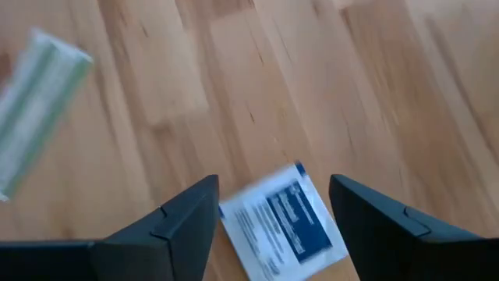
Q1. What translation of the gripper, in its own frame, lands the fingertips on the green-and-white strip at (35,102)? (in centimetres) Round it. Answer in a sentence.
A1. In the end effector's own frame, reaching the green-and-white strip at (35,102) takes a move of 14 cm to the left, 3 cm up and 5 cm forward.

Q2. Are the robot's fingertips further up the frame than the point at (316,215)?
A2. Yes.

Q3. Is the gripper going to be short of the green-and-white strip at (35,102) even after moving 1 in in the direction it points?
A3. Yes

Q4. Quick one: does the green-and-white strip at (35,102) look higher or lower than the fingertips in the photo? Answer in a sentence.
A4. The green-and-white strip at (35,102) is higher in the photo.

